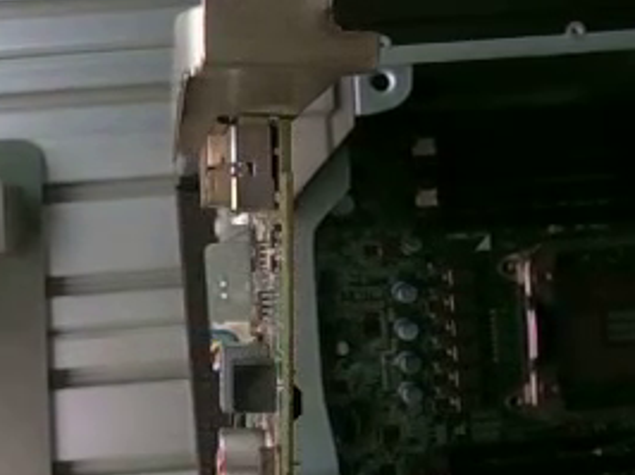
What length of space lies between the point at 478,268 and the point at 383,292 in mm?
40

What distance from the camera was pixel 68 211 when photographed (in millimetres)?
395

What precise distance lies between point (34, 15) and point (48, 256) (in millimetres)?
103

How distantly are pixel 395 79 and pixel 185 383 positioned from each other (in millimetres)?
197

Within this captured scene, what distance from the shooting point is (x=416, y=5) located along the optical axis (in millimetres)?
246

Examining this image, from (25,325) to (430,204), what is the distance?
17.4cm

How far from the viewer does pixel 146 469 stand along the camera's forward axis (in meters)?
0.39

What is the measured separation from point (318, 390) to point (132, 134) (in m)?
0.19

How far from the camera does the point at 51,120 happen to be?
15.58 inches

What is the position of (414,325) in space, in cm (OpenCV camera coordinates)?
(3.8, 3.6, 38.9)

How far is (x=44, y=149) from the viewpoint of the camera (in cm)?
39.5

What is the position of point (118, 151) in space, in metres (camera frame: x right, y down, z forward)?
(-0.085, -0.037, 0.399)

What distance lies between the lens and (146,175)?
15.75 inches

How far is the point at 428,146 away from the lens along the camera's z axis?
15.12 inches

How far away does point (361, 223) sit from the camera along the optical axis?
15.52 inches

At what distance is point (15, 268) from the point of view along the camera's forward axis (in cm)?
38.5

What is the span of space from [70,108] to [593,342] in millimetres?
240

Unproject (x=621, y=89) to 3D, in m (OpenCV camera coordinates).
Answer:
(0.117, -0.057, 0.392)
